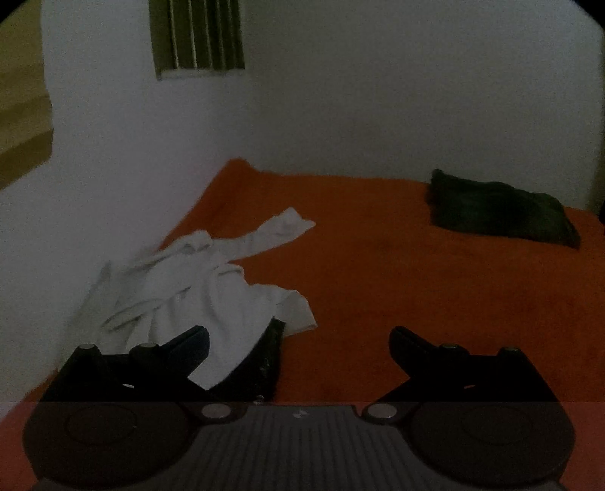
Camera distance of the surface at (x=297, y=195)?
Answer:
34.9 in
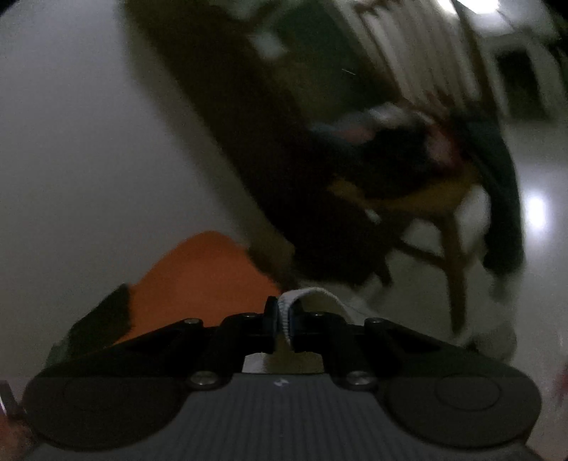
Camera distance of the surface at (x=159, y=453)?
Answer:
1.2 in
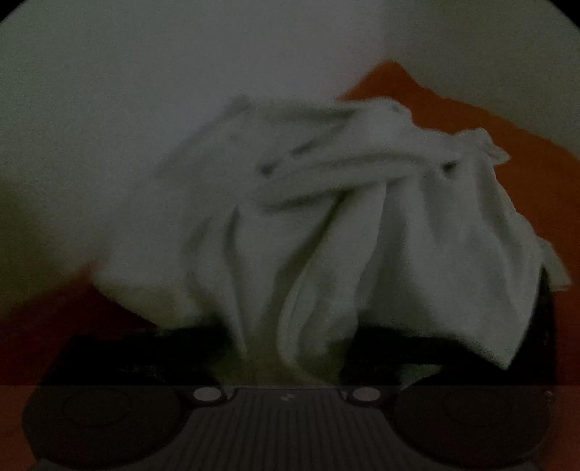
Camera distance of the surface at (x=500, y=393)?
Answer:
1.9 in
